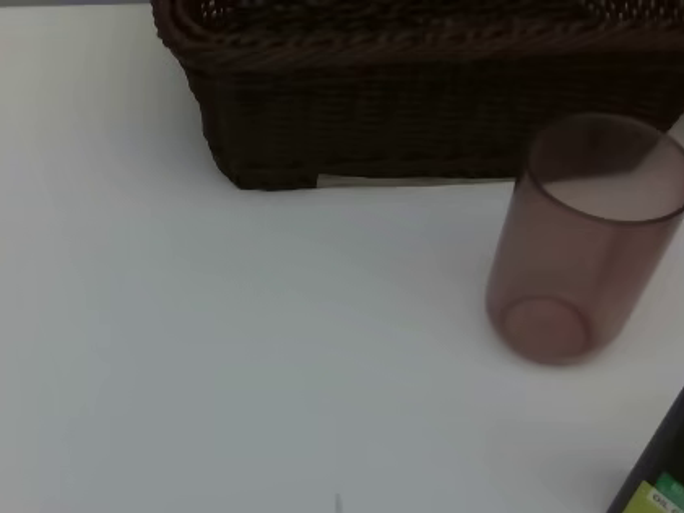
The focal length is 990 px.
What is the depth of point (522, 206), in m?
0.43
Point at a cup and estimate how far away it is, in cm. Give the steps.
Position in the image: (587, 239)
Edges: (513, 349), (640, 122)
Size in the image = √((640 − 513)² + (349 − 122)²) = 260 px
Real size ≈ 11.5 cm
Distance = focal length × real size ÷ size in the image = 990 × 11.5 ÷ 260 = 43.8 cm
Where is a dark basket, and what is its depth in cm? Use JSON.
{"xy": [426, 99], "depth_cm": 50.5}
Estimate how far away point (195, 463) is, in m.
0.44
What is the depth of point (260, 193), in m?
0.56
